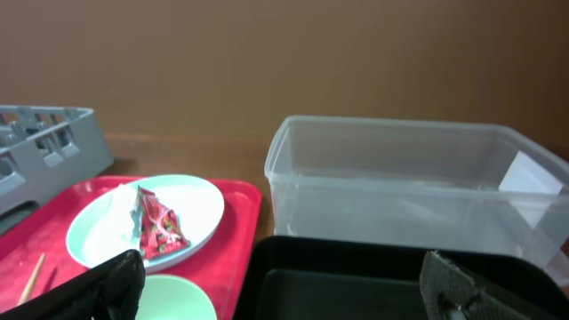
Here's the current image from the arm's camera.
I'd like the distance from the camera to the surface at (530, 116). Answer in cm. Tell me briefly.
The surface at (530, 116) is at a depth of 54.1 centimeters.

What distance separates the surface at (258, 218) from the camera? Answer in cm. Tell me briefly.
The distance between the lens and the surface at (258, 218) is 37.6 centimeters.

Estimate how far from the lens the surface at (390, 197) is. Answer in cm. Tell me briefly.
Seen from the camera, the surface at (390, 197) lies at a depth of 27.5 centimeters.

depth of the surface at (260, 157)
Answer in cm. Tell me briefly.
In this image, the depth of the surface at (260, 157) is roughly 54.7 centimeters.

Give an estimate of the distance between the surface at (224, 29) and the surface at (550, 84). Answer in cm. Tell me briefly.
The real-world distance between the surface at (224, 29) and the surface at (550, 84) is approximately 59.8 centimeters.

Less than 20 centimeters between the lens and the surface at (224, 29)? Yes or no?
no

